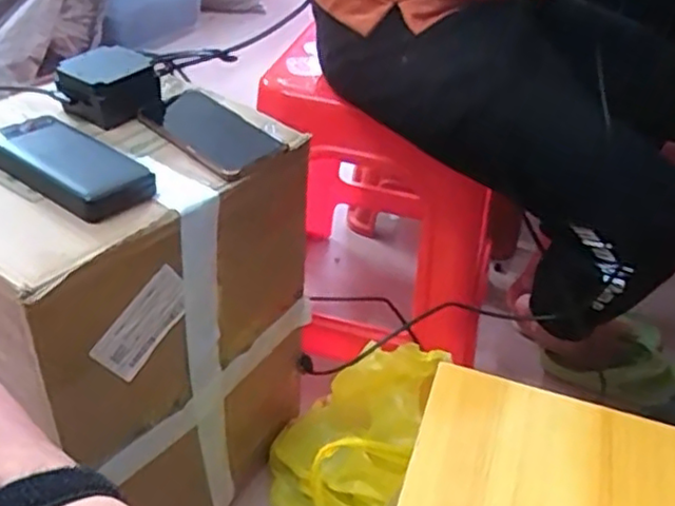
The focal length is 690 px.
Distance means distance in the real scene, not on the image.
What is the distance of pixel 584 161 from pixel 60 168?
48.9 centimetres

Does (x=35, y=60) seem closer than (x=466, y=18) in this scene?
No

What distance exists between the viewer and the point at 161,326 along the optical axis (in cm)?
64.0

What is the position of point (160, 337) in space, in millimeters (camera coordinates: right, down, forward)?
(-163, 78, 646)

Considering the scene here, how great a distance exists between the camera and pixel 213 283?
66.3 centimetres

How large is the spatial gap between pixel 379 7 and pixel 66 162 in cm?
33.4

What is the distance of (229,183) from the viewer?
2.059 ft

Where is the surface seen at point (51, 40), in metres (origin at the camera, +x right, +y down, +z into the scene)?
(-0.603, -0.448, 1.483)

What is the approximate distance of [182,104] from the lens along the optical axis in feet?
2.409

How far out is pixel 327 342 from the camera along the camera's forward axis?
3.211 ft

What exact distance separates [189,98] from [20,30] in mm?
859

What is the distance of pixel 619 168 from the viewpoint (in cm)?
67.4

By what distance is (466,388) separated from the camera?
42.8cm

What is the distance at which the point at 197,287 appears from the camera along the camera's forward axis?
25.57 inches

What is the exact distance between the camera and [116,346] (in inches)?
23.83

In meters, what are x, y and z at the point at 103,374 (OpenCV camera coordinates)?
(-0.201, 0.105, 0.605)

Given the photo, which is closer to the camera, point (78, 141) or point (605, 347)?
point (78, 141)

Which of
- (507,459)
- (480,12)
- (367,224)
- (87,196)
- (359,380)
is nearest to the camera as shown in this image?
(507,459)

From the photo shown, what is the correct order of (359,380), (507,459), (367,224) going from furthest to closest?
(367,224)
(359,380)
(507,459)

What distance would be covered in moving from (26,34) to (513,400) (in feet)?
4.360

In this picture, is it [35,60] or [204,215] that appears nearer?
[204,215]

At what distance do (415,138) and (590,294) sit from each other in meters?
0.271

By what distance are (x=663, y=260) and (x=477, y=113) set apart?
0.241 m
